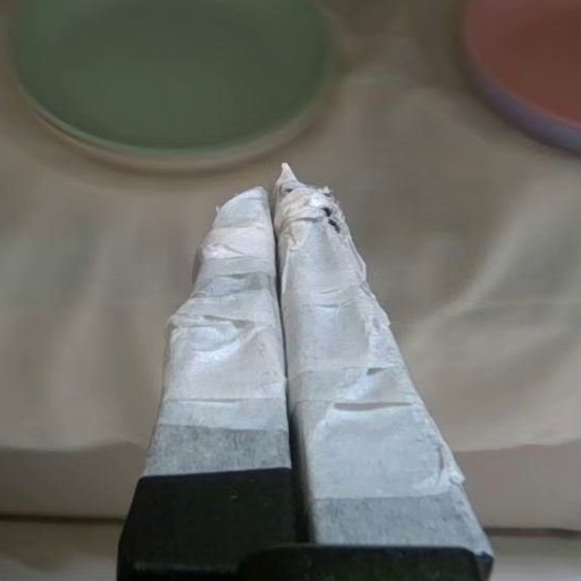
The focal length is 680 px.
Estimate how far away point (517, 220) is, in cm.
36.7
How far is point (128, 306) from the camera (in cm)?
36.8
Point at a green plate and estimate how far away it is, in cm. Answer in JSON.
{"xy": [169, 39], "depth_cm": 44.2}
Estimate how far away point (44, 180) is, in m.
0.37
